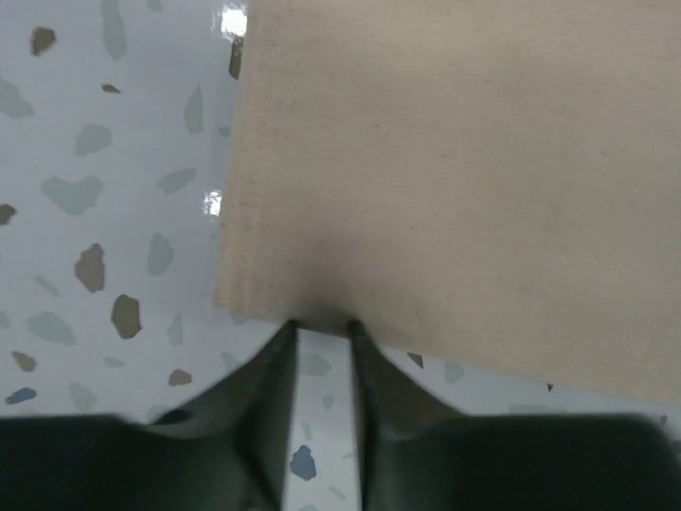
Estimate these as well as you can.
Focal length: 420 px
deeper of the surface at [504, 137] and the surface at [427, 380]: the surface at [427, 380]
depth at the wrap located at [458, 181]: 14.0 centimeters
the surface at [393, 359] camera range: 16.8 centimeters
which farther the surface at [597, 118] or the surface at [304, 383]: the surface at [304, 383]
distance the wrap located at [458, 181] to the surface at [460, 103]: 2.5 centimeters
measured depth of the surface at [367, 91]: 13.1 centimeters
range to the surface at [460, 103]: 13.1 centimeters
